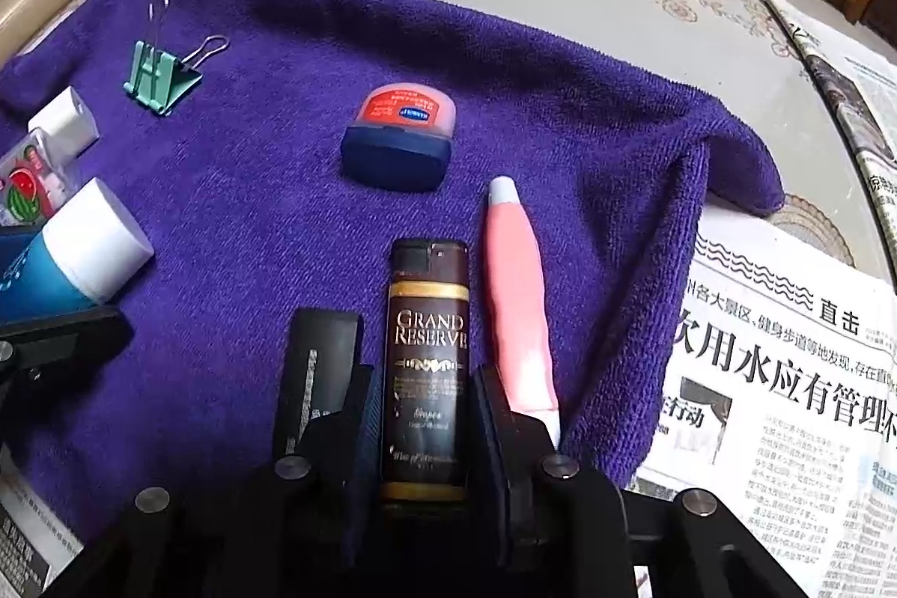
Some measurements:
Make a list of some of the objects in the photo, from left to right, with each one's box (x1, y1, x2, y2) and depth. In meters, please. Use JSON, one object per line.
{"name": "clear bottle white cap", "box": [28, 87, 99, 162], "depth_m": 0.157}
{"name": "red and blue container", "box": [341, 82, 456, 192], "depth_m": 0.140}
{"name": "pink utility knife", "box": [484, 177, 560, 448], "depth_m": 0.127}

